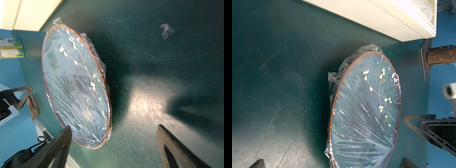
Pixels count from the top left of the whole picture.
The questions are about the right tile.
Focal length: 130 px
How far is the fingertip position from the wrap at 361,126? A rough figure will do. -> approximately 13 cm
